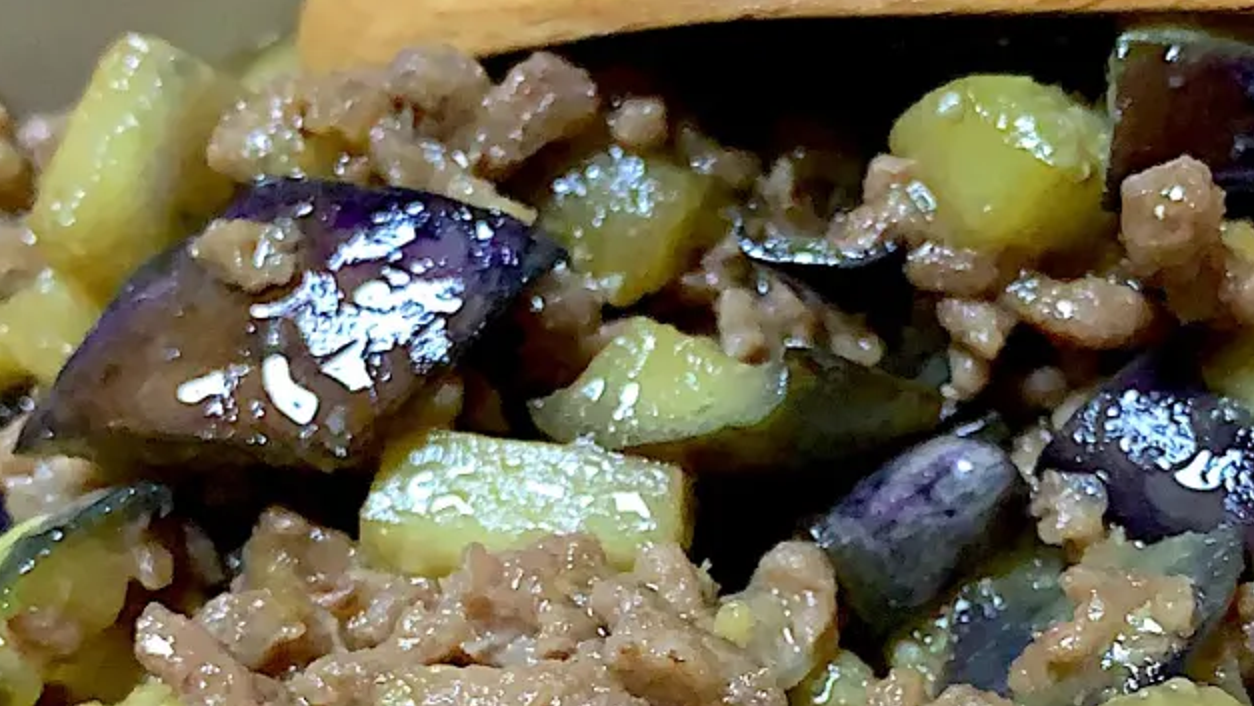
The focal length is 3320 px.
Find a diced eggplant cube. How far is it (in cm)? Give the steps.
Pixel: (291, 329)
Opposite edges: (25, 437), (537, 237)
Span in pixels = √((537 − 25)² + (437 − 237)²) = 550 px
Actual span ≈ 4.2 cm
Depth = focal length × actual span / span in pixels = 3320 × 4.2 / 550 = 25.4 cm
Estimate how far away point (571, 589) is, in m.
0.243
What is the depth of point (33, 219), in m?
0.281
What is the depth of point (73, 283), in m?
0.283
